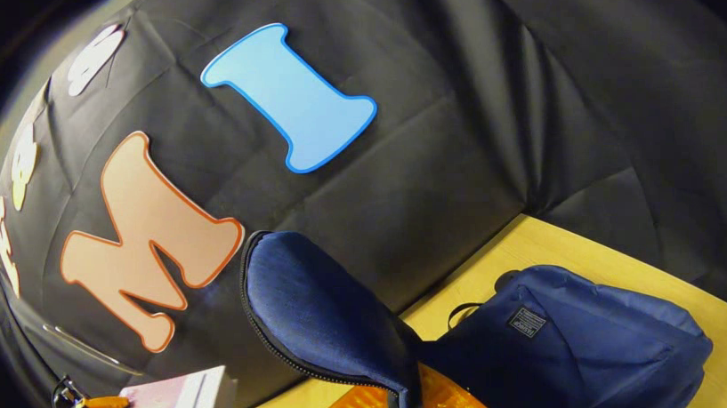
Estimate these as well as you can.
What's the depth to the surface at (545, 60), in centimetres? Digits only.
36

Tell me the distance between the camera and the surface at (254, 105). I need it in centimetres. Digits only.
36

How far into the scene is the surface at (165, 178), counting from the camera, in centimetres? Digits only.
35

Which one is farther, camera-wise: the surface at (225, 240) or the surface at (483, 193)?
surface at (483, 193)

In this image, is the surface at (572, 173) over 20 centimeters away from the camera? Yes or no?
yes

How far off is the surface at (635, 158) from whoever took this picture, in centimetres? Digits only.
35

